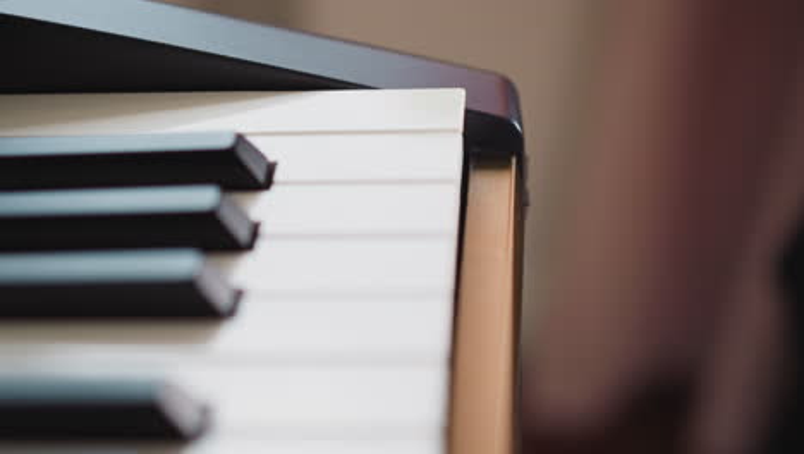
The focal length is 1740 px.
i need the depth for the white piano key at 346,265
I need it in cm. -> Approx. 36.8 cm
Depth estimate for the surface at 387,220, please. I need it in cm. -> Approx. 37.7 cm
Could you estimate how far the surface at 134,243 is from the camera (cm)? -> Approx. 37.8 cm
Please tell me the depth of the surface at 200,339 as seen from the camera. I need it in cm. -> Approx. 35.4 cm
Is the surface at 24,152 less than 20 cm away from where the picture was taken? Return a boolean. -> False
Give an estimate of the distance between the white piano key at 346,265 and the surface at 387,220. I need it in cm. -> Approx. 1.6 cm
